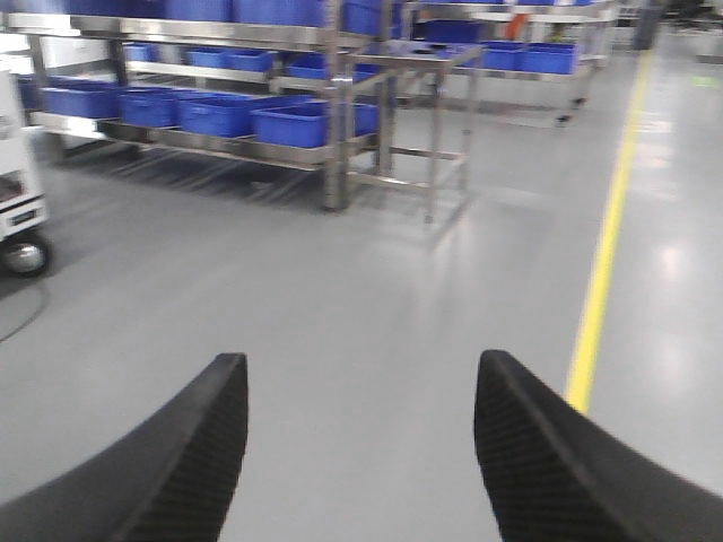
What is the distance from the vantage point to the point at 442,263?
2.44 metres

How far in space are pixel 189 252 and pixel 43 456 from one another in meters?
1.21

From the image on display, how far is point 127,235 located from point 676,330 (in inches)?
94.07

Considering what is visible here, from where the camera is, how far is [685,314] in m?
2.08

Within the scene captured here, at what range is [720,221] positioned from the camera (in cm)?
286.0

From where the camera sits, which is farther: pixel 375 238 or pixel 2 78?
pixel 375 238

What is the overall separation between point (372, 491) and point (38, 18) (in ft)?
10.24

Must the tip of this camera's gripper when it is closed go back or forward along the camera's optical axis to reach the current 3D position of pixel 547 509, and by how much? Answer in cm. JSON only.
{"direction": "back", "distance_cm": 3.7}

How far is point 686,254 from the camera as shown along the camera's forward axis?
8.266 feet

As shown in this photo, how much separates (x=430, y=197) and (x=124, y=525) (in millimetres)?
2772

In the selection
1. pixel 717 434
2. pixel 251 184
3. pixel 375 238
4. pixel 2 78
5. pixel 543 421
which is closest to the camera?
pixel 543 421

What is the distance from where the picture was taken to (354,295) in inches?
86.33

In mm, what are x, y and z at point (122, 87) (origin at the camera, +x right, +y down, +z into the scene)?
(-1441, -1001, 3390)

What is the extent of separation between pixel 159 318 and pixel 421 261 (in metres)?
1.10

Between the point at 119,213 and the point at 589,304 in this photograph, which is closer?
the point at 589,304

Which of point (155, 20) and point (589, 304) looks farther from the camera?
point (155, 20)

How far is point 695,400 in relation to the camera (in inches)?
65.35

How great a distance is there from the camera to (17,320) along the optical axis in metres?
2.05

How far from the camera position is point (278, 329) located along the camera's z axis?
1.99 m

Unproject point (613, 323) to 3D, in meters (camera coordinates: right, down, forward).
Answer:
(0.908, 0.254, 2.024)

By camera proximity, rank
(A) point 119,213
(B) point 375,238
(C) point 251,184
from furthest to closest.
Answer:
(C) point 251,184 > (A) point 119,213 > (B) point 375,238

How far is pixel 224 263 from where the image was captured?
244.4 cm

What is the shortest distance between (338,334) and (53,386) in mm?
898

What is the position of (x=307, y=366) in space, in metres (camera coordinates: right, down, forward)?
(-0.173, 0.365, 1.797)

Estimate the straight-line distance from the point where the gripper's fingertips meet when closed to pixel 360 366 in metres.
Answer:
1.71

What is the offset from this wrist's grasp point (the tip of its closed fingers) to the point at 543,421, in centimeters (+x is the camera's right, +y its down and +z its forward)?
(2.8, -0.4, -3.3)

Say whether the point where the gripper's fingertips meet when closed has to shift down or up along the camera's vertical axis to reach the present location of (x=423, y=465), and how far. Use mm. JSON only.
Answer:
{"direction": "down", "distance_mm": 515}
